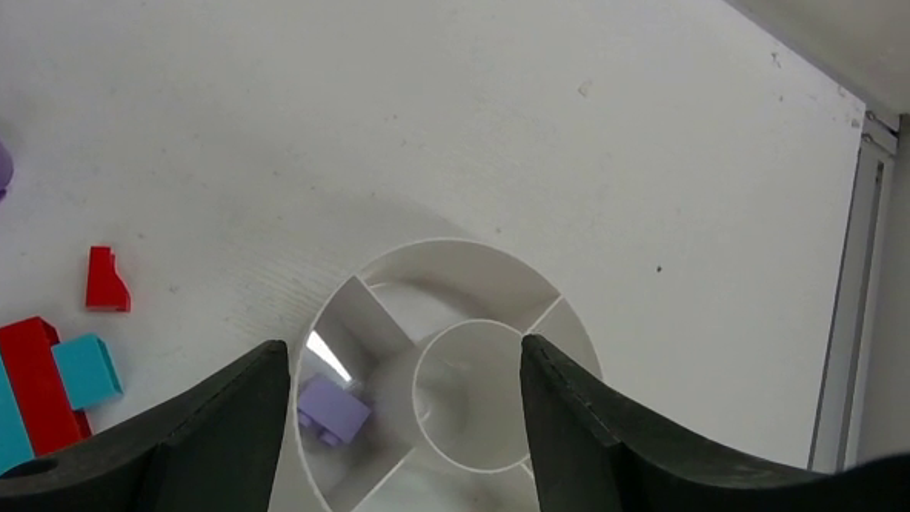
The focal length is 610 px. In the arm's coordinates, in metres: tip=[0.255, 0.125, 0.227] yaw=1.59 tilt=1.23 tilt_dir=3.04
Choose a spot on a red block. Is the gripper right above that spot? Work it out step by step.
Red block: at (51, 422)
Spot straight below the gripper: (319, 413)
Offset right in the image ~ -0.115 m
Offset up in the image ~ -0.004 m
Image right, in the arm's axes = (cos(yaw), sin(yaw)) = (cos(1.59), sin(1.59)) = (-0.019, 1.000)
Image up, in the arm's axes = (-sin(yaw), cos(yaw)) = (-1.000, -0.019)
Move = offset right * image right + offset up * image up = -0.115 * (-0.019, 1.000) + (-0.004) * (-1.000, -0.019) = (0.006, -0.115) m
Goal = tip + move = (0.255, 0.125) + (0.006, -0.115) = (0.261, 0.010) m
Length of the move = sqrt(0.006**2 + (-0.115)**2) = 0.115 m
Lined up (within 0.02 m)? 0.115 >= 0.02, so no
